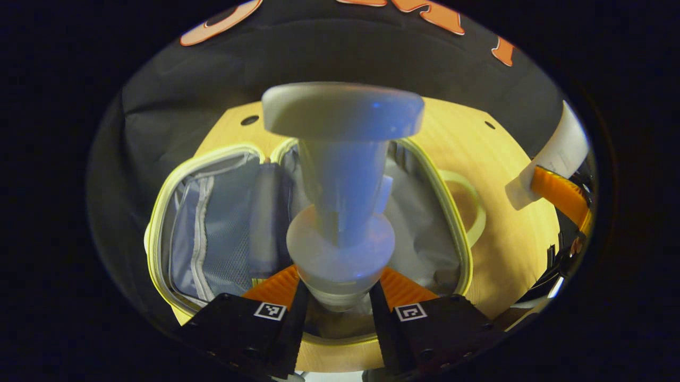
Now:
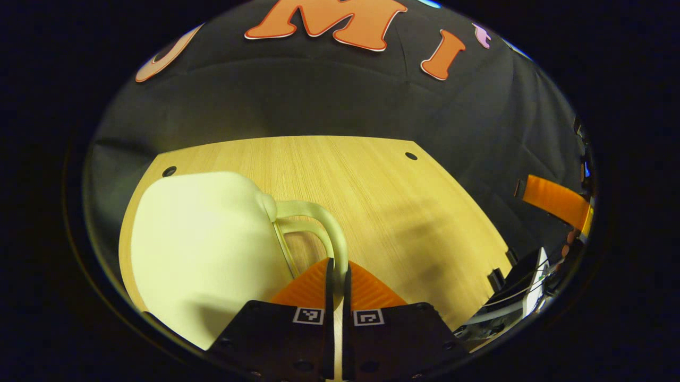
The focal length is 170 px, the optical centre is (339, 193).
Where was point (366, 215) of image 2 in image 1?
[474, 165]
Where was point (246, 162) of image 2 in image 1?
hidden
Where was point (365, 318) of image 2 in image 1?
on the gripper
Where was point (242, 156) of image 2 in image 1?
hidden
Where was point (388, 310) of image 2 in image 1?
on the gripper
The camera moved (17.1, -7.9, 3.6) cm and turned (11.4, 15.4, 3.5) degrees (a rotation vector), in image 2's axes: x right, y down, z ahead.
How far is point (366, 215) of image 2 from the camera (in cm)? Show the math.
In image 1: (474, 165)
Lens distortion: too large to triangulate
Estimated depth ≈ 36.3 cm
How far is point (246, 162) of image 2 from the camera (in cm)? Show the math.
In image 1: hidden, so can't triangulate
Estimated depth ≈ 40.4 cm
